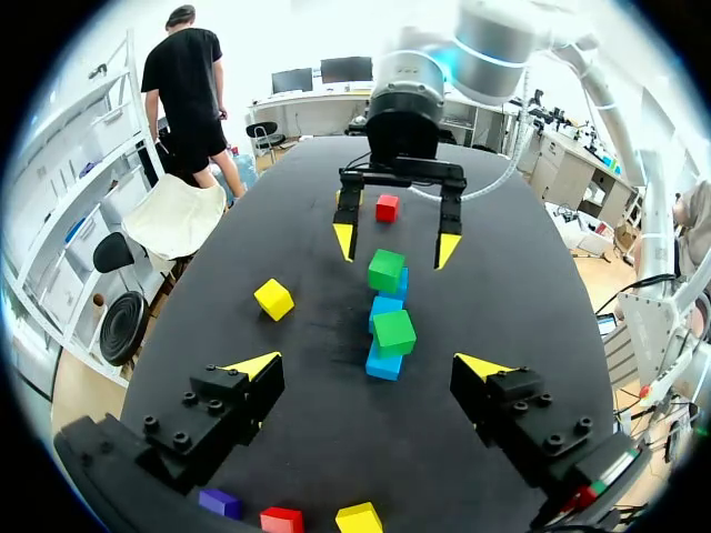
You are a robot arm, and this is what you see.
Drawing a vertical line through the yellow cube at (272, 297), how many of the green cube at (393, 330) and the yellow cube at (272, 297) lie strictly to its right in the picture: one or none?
one
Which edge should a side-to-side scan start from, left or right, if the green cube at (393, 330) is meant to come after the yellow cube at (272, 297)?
left
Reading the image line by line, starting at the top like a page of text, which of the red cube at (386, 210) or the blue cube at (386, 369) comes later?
the blue cube
